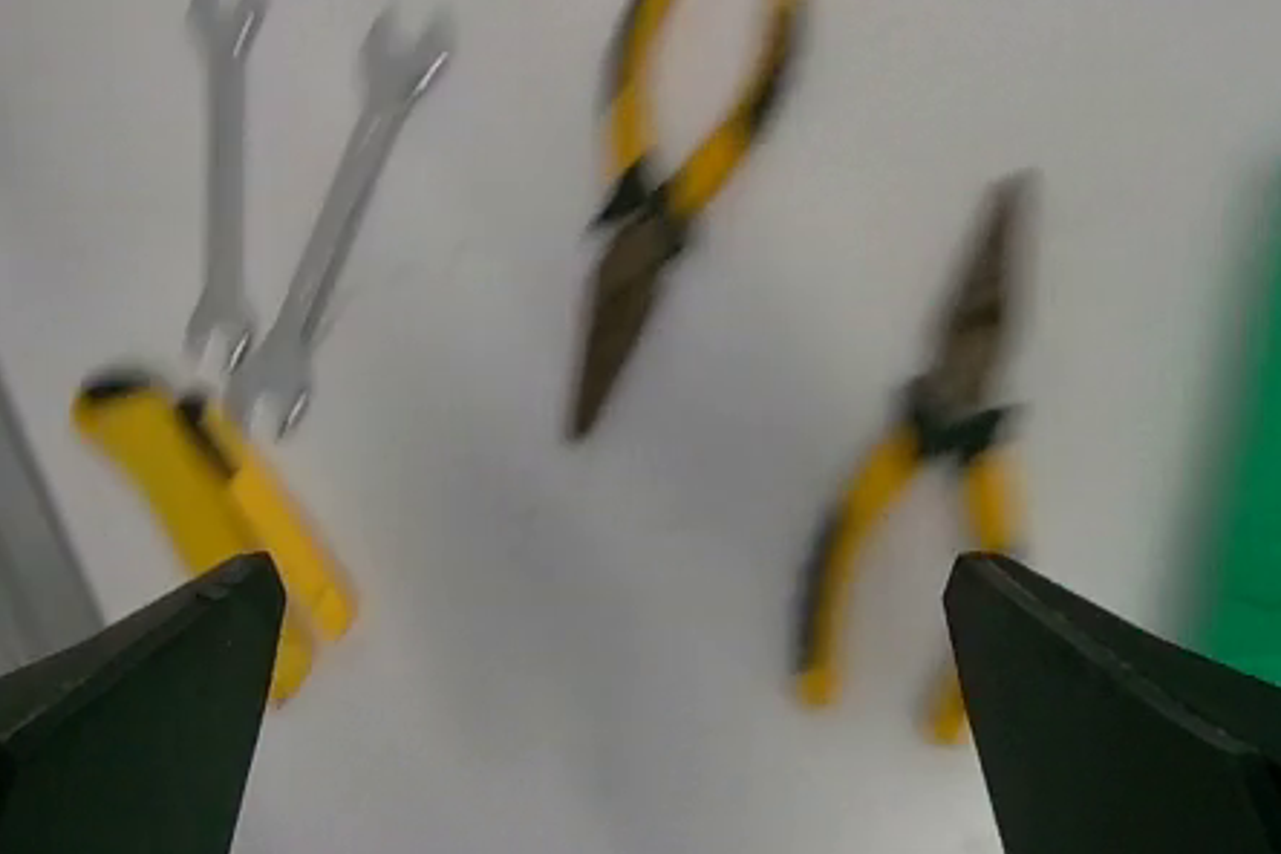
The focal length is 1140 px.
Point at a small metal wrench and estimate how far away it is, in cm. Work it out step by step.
Pixel: (396, 67)
Edges: (263, 400), (410, 43)
Size in pixels = sqrt((410 - 263)^2 + (400 - 43)^2) = 386 px
True size ≈ 13.3 cm
Depth = focal length * true size / size in pixels = 1140 * 13.3 / 386 = 39.3 cm
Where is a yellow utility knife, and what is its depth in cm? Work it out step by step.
Pixel: (191, 463)
Edges: (176, 548), (274, 477)
Size in pixels = sqrt((274 - 176)^2 + (548 - 477)^2) = 121 px
True size ≈ 4.0 cm
Depth = focal length * true size / size in pixels = 1140 * 4.0 / 121 = 37.7 cm
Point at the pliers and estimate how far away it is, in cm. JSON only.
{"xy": [647, 212], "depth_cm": 35.2}
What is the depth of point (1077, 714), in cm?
10.8
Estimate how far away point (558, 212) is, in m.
0.371
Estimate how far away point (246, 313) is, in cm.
39.0
